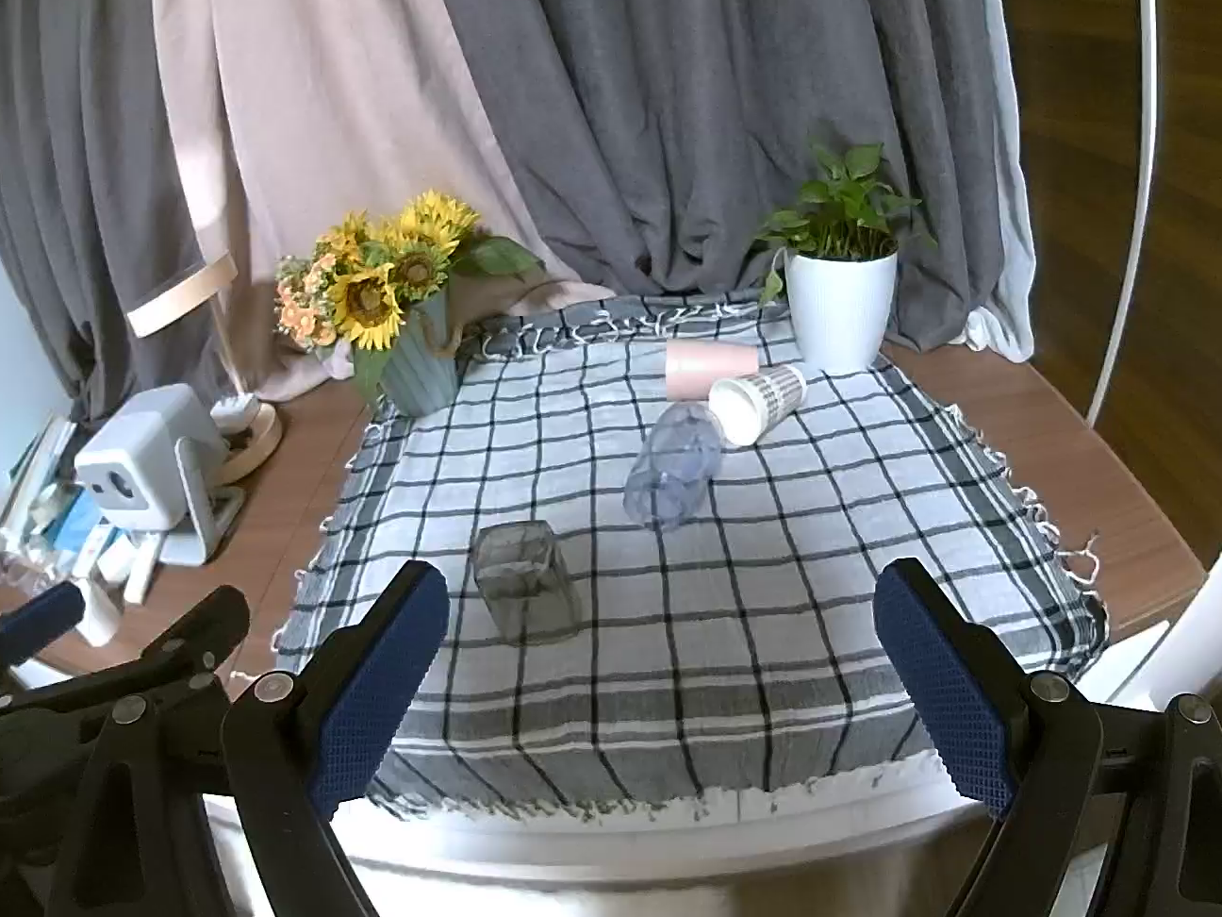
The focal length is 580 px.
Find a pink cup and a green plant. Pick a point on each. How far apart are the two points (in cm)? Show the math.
Pink cup: pixel (696, 364), depth ≈ 64.3 cm
Green plant: pixel (848, 215), depth ≈ 61.0 cm
Offset in the image plane ≈ 24.2 cm
Depth offset = 64.3 − 61.0 = 3.3 cm
Distance = √(offset in the image plane² + depth offset²) = √(24.2² + 3.3²) = 24.4 cm
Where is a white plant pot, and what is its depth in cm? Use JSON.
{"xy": [837, 300], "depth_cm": 63.3}
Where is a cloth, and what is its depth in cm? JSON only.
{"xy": [727, 658], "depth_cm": 39.7}
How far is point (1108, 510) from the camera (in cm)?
44.3
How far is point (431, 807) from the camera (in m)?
0.449
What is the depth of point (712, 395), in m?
0.607
